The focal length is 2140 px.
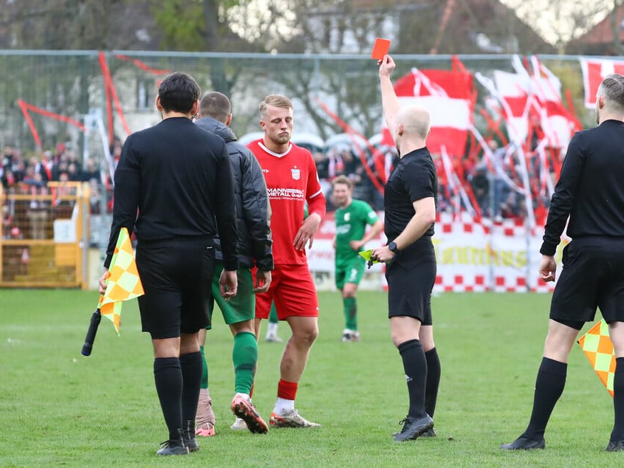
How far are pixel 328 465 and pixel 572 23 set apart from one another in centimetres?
5612

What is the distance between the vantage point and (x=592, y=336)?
12.4 m

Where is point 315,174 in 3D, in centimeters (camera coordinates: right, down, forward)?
(2, -40, 1423)

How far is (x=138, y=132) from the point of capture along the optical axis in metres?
10.9

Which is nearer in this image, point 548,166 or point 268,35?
point 548,166

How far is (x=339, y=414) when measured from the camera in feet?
47.8

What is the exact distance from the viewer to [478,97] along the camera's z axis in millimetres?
44948

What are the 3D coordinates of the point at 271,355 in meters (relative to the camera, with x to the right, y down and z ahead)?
(-0.43, 1.28, 22.50)

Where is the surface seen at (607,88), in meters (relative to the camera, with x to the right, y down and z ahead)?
(1.58, -0.78, 11.42)

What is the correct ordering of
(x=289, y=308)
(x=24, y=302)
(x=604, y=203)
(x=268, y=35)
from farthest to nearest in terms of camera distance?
(x=268, y=35), (x=24, y=302), (x=289, y=308), (x=604, y=203)

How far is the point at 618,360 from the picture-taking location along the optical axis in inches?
452

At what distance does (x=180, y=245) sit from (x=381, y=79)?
2.94 m

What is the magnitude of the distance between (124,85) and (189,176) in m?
34.2

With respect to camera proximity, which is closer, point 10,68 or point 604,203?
point 604,203

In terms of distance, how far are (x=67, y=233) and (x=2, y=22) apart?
24084 mm

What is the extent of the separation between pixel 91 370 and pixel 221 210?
8476 mm

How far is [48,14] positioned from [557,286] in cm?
5604

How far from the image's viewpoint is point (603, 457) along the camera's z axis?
1085 cm

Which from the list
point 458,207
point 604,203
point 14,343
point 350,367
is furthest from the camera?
point 458,207

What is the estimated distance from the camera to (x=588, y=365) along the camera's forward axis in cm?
2072

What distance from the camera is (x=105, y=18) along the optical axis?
213 ft

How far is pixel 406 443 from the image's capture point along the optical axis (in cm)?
1187

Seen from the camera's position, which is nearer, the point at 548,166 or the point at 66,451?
the point at 66,451
